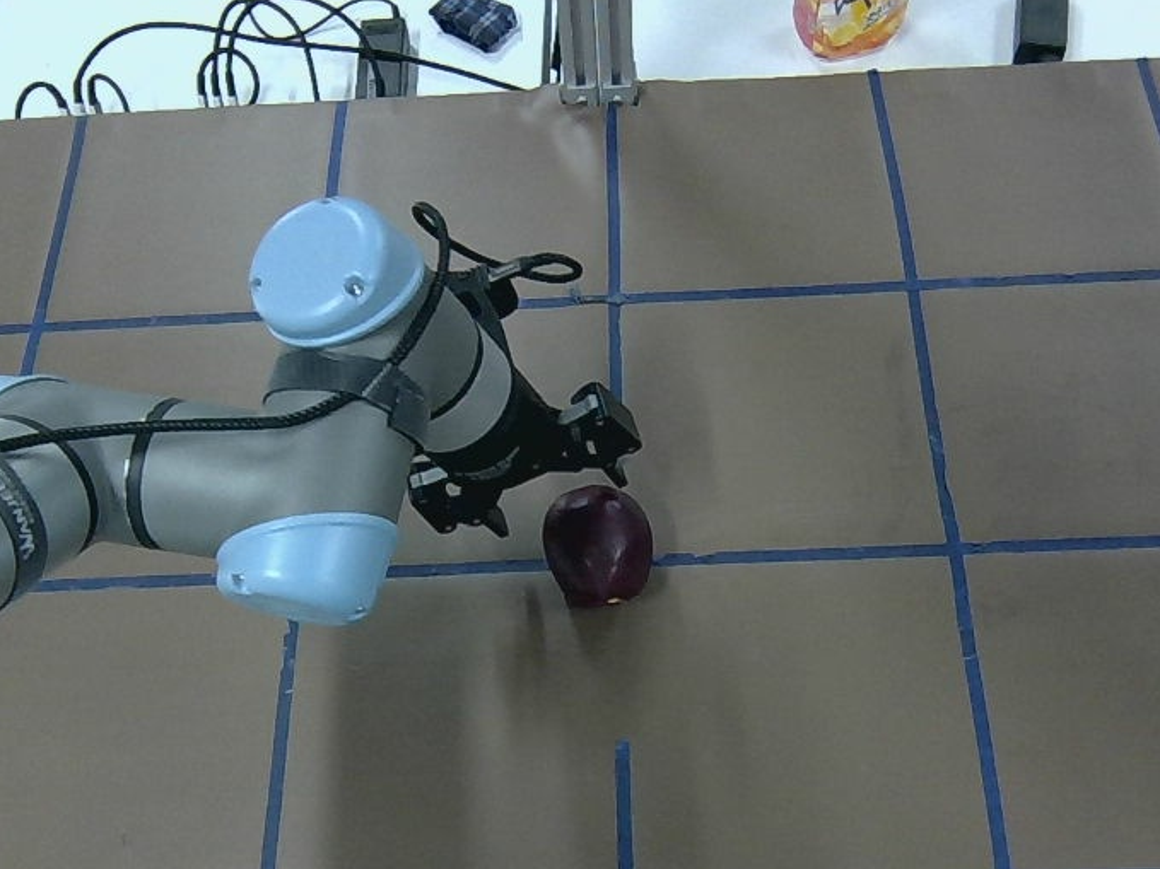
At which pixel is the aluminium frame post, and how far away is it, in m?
(597, 62), 1.026 m
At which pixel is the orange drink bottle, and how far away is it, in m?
(836, 12), 1.148 m
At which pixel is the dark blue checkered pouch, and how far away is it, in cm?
(468, 16), 121.1 cm
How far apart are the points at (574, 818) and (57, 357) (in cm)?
58.4
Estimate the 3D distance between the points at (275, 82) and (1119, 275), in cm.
82.4
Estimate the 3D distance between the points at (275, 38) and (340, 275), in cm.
83.8
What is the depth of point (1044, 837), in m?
0.786
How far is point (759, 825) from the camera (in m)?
0.798
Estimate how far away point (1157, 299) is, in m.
0.950
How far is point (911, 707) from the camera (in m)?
0.827
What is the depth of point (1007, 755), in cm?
80.8
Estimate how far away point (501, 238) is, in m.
1.017
